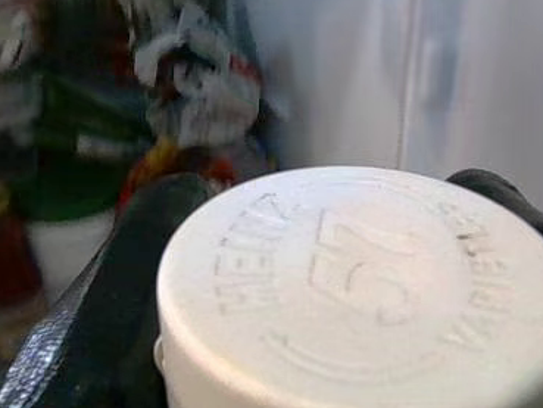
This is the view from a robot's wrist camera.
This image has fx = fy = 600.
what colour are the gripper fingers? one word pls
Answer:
Black
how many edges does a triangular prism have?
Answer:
A triangular prism has nine edges.
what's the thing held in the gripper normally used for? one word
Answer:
Sealing
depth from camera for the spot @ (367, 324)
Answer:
5.6 cm
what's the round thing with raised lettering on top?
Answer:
It's a Heinz bottle cap.
